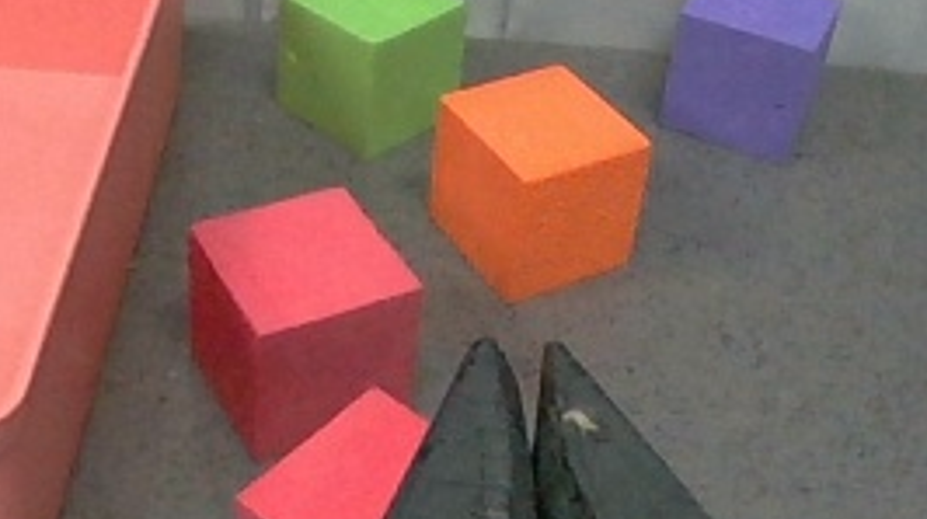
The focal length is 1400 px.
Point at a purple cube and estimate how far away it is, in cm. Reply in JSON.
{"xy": [757, 29], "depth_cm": 61.1}
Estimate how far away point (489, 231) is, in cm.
54.1
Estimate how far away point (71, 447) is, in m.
0.436
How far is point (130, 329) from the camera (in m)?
0.519
